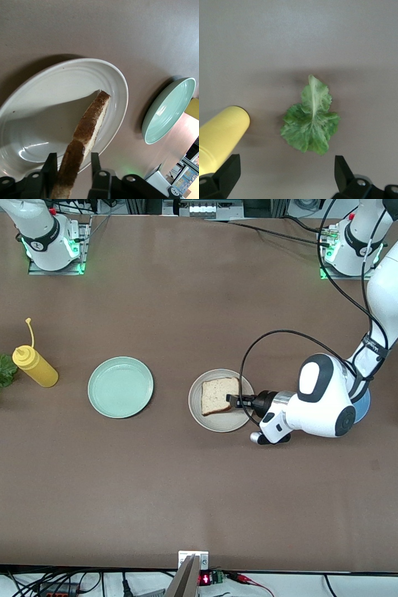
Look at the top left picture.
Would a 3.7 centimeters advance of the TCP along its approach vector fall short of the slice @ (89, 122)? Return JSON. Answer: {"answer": false}
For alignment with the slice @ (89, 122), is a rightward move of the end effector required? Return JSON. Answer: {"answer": true}
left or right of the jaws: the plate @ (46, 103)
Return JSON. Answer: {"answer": "left"}
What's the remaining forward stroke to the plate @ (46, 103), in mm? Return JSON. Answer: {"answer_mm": 20}
